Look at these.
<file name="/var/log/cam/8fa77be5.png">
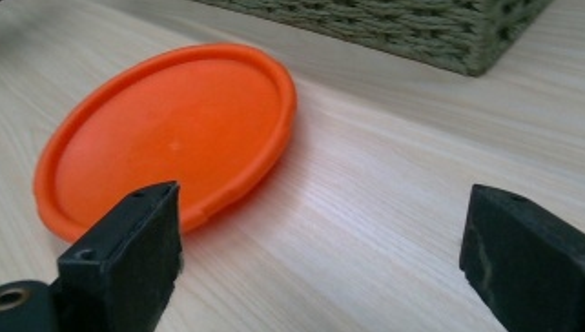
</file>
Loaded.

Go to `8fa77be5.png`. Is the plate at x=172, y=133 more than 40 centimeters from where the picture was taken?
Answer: no
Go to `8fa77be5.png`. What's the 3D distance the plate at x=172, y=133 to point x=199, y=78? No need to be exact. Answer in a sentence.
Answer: My estimate is 4 centimeters.
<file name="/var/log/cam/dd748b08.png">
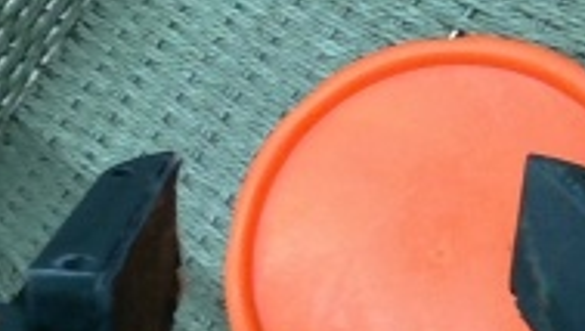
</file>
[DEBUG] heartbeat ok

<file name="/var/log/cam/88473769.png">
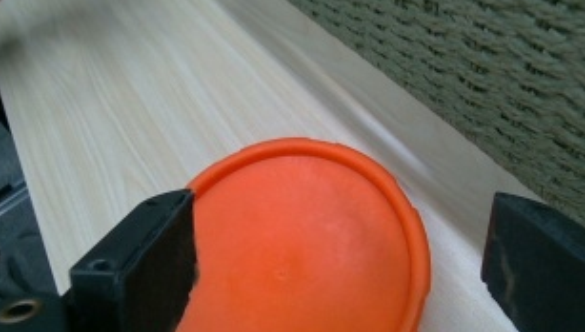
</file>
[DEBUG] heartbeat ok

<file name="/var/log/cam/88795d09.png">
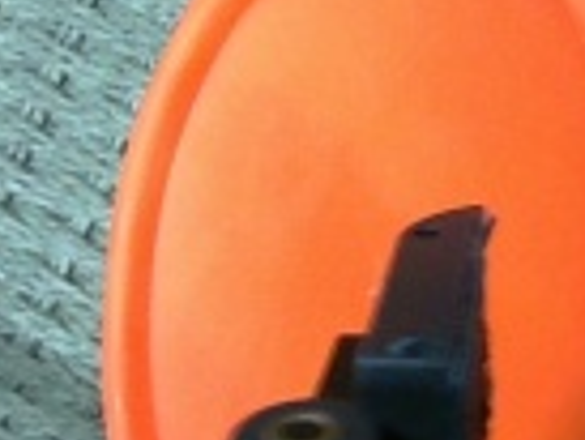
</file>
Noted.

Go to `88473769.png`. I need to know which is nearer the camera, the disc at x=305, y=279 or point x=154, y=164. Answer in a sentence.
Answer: The disc at x=305, y=279 sits closer.
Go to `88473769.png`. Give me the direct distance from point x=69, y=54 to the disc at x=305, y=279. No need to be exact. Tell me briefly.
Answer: Roughly 33 centimeters in a straight line.
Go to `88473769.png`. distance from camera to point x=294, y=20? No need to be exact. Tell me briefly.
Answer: Looks like 32 centimeters.
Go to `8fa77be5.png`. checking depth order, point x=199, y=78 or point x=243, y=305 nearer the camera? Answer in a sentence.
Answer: The nearer one is point x=243, y=305.
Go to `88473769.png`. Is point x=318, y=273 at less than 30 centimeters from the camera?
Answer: yes
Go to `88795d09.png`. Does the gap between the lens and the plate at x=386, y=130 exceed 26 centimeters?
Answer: no
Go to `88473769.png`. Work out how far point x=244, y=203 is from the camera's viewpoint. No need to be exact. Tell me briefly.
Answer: Approximately 23 centimeters.
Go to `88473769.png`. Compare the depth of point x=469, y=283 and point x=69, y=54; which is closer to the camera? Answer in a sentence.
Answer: Point x=469, y=283 is nearer the lens.
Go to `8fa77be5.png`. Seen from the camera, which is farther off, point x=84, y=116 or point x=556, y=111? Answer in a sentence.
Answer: It's point x=84, y=116.
